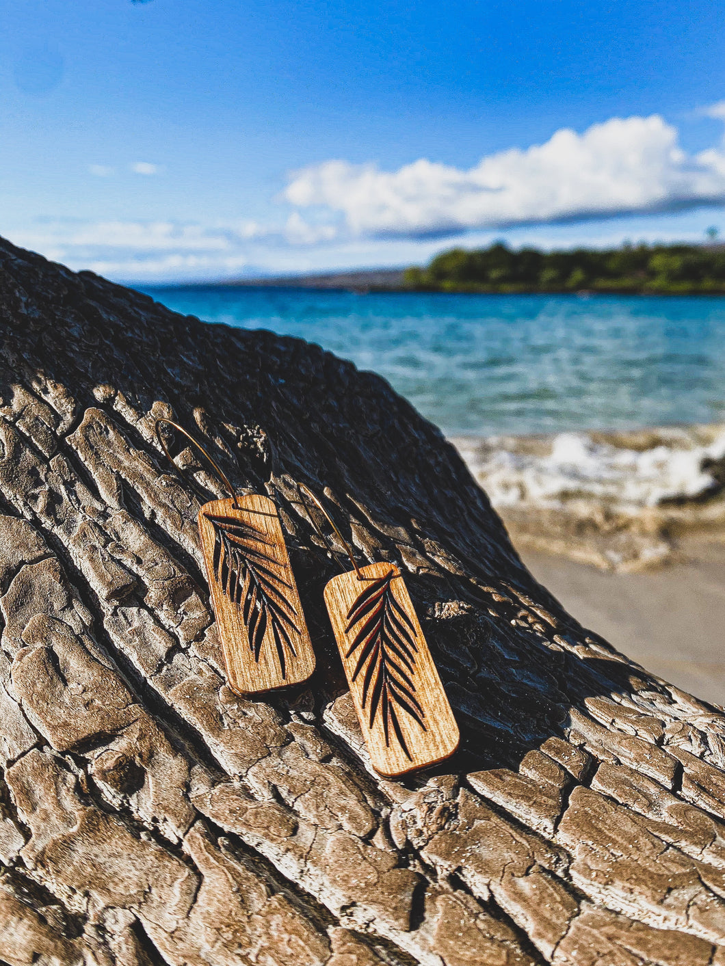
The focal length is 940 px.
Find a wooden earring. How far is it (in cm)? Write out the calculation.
Position in the image: (388, 666)
Edges: (301, 483), (425, 767)
Span in the image = sqrt((425 - 301)^2 + (767 - 483)^2) = 310 px
Physical span: about 5.3 cm
Distance = focal length * physical span / span in the image = 940 * 5.3 / 310 = 16.1 cm
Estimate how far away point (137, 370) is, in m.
0.20
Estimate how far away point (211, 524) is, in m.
0.17
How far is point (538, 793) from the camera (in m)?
0.15
